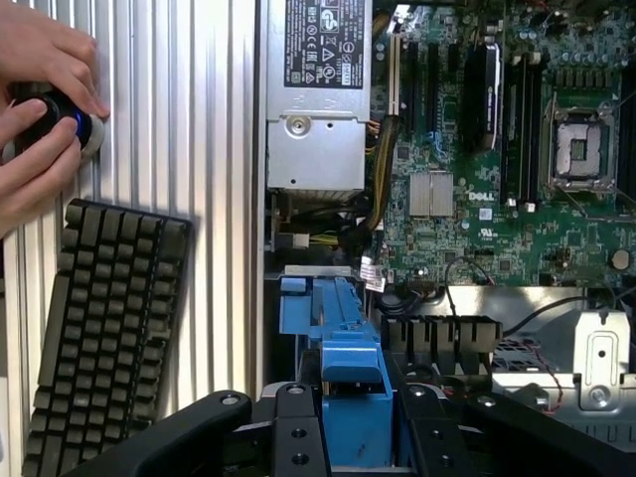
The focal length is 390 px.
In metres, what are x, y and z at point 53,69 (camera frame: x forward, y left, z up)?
(0.362, 0.248, 0.163)

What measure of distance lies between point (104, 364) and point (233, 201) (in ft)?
0.69

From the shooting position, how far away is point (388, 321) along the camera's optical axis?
0.34 meters

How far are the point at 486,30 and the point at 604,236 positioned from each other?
24.8 cm

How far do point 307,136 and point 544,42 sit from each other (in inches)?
12.34

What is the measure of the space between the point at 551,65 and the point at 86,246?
0.51m

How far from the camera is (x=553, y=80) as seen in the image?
1.311 feet

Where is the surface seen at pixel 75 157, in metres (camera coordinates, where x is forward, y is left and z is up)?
(0.377, 0.236, 0.083)

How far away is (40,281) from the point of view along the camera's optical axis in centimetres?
42.1

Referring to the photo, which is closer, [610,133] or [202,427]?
[202,427]

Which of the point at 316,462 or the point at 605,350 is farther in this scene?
the point at 605,350

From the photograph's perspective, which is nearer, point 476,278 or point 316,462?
point 316,462

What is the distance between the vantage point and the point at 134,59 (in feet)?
1.35

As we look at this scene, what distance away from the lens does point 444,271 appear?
408mm

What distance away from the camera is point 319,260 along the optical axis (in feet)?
1.13

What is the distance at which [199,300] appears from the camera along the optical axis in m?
0.43

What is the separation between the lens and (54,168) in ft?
1.19
